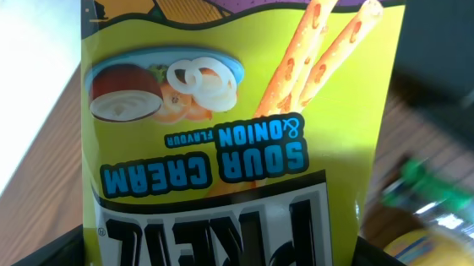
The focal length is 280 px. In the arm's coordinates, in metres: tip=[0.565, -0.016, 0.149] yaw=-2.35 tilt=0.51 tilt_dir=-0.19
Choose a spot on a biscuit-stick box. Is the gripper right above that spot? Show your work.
Biscuit-stick box: at (236, 75)
Spot straight below the gripper: (205, 237)
Gap right in the picture ≈ 0.014 m
Gap up in the picture ≈ 0.052 m
Picture right, in the arm's axes = (cos(yaw), sin(yaw)) = (cos(-2.35), sin(-2.35)) = (-0.703, -0.711)
Picture up, in the arm's axes = (-sin(yaw), cos(yaw)) = (0.711, -0.703)
Move = gap right × picture right + gap up × picture up = 0.014 × (-0.703, -0.711) + 0.052 × (0.711, -0.703) = (0.027, -0.047) m
Target = tip + move = (0.565, -0.016) + (0.027, -0.047) = (0.592, -0.063) m
Distance to move = √(0.027² + (-0.047)²) = 0.054 m
Lined up (within 0.02 m)? 0.054 ≥ 0.02, so no
